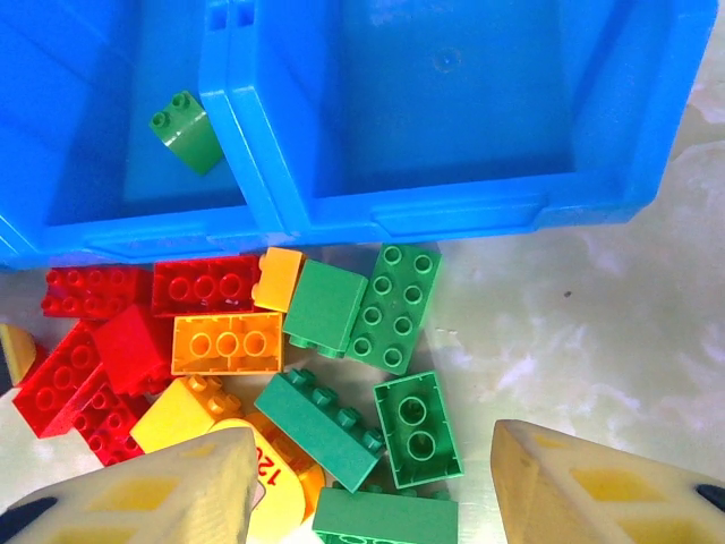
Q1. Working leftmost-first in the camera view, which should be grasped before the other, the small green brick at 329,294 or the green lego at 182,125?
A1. The green lego.

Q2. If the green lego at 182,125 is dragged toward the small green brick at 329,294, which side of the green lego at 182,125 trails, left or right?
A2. Left.

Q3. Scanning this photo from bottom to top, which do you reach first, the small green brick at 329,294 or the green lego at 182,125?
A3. The small green brick.

